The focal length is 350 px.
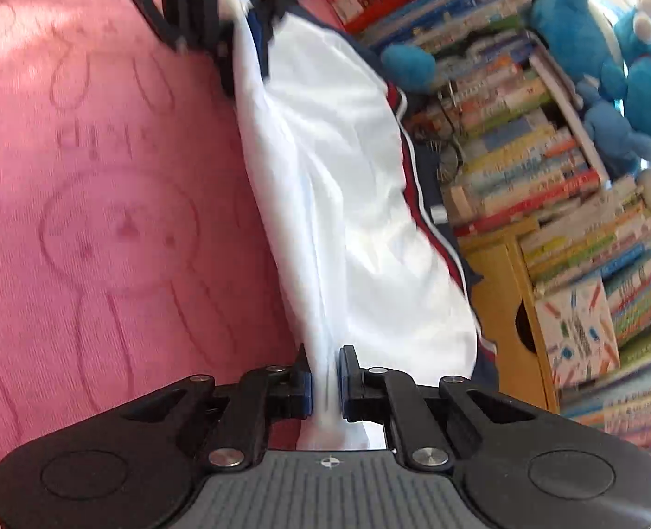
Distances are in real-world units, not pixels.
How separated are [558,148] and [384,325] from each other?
14.46 inches

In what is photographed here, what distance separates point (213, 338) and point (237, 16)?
6.17 inches

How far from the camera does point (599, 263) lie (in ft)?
1.198

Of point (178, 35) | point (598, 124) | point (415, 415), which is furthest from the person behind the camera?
point (598, 124)

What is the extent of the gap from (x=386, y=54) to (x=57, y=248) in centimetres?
45.7

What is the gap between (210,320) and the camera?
14.4cm

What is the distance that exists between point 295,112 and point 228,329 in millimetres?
143

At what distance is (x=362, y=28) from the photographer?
0.450m

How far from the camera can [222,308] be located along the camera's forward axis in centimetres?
15.2

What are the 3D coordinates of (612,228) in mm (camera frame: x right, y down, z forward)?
(387, -53, 351)

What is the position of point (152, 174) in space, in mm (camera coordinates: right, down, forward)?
(-78, -41, 140)

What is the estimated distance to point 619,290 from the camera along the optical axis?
35.0 cm

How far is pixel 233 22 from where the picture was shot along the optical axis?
5.56 inches

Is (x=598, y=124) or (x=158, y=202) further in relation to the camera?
(x=598, y=124)

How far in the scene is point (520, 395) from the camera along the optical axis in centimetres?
37.6

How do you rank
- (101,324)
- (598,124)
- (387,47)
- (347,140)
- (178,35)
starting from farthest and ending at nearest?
1. (387,47)
2. (598,124)
3. (347,140)
4. (178,35)
5. (101,324)

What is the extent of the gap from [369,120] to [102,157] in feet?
0.679

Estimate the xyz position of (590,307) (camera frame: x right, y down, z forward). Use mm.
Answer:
(317, 49, 325)

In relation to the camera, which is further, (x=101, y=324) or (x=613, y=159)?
(x=613, y=159)

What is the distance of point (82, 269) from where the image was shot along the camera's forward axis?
102 mm

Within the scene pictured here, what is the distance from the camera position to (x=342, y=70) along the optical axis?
25.3cm

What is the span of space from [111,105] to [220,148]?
0.066 metres
